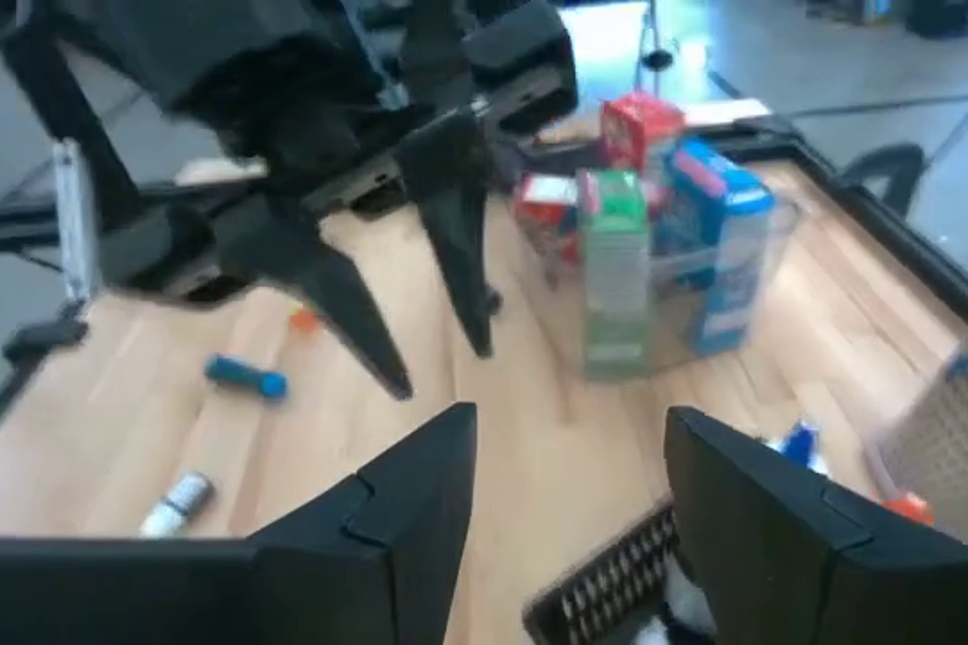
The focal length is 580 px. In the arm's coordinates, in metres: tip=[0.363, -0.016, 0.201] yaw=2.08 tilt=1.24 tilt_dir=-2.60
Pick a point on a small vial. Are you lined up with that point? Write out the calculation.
Small vial: pixel (183, 502)
Going straight down, the gripper lands: below the image
Offset right in the image ~ -0.229 m
Offset up in the image ~ 0.122 m
Image right, in the arm's axes = (cos(yaw), sin(yaw)) = (cos(2.08), sin(2.08)) = (-0.487, 0.873)
Image up, in the arm's axes = (-sin(yaw), cos(yaw)) = (-0.873, -0.487)
Move = offset right * image right + offset up * image up = -0.229 * (-0.487, 0.873) + 0.122 * (-0.873, -0.487) = (0.005, -0.259) m
Target = tip + move = (0.363, -0.016) + (0.005, -0.259) = (0.368, -0.275) m
Length of the move = sqrt(0.005**2 + (-0.259)**2) = 0.259 m
Lined up (within 0.02 m)? 0.259 >= 0.02, so no
